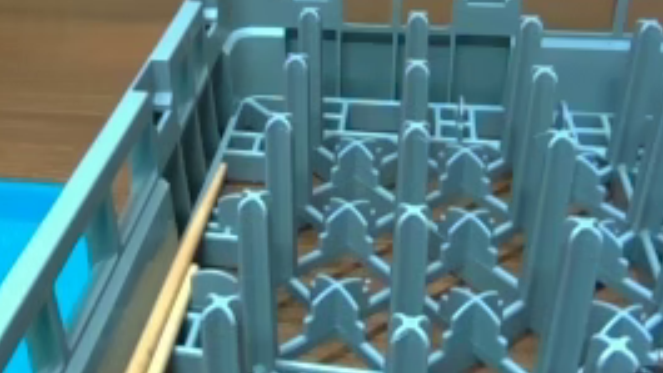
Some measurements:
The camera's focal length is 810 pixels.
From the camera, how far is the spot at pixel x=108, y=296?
Estimated at 0.283 meters.
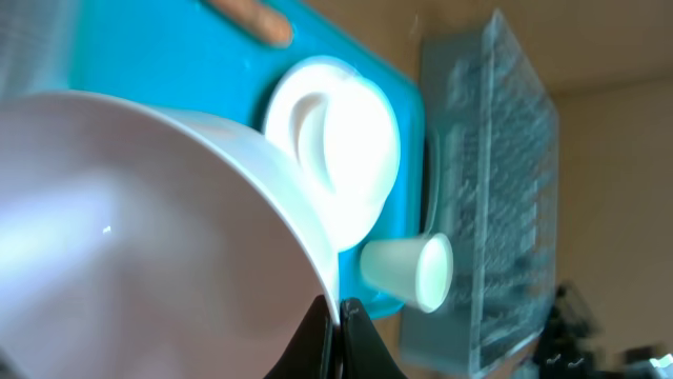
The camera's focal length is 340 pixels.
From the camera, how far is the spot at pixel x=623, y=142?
Estimated at 0.876 meters.
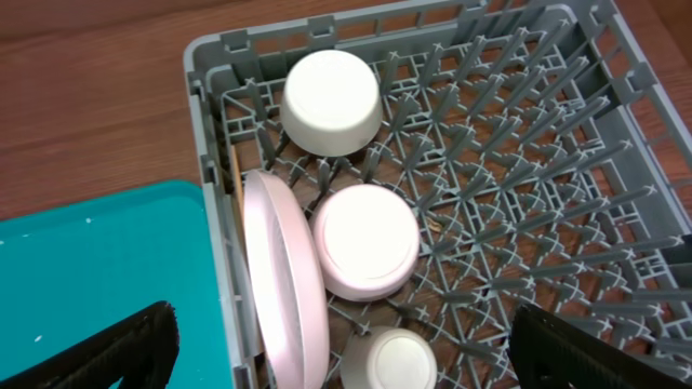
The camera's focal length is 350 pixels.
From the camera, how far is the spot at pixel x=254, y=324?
Estimated at 0.328 meters.
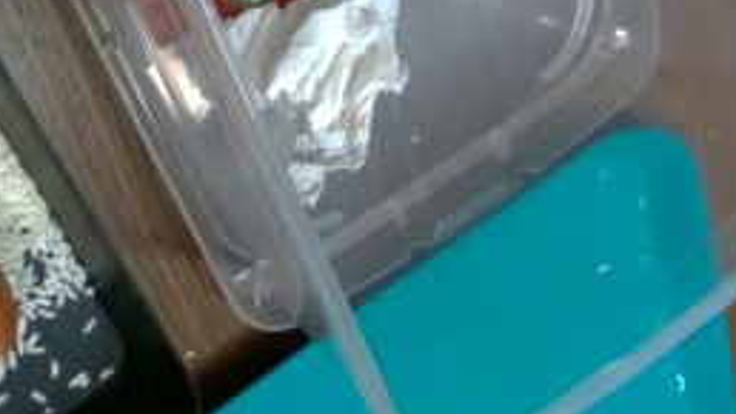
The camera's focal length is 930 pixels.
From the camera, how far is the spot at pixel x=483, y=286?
Estimated at 0.382 meters.
